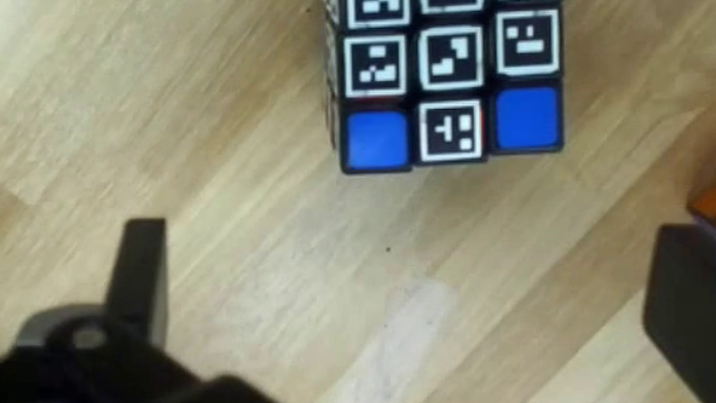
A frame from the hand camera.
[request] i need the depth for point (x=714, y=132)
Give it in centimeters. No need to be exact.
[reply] I'd estimate 29 cm.
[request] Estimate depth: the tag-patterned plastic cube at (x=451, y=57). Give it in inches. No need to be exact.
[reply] I'd say 9 in.
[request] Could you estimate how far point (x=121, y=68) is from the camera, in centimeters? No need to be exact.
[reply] About 27 cm.
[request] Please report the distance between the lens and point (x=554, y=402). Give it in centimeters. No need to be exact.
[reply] Estimated at 31 cm.
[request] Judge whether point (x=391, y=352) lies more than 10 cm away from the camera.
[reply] yes
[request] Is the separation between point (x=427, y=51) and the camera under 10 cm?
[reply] no
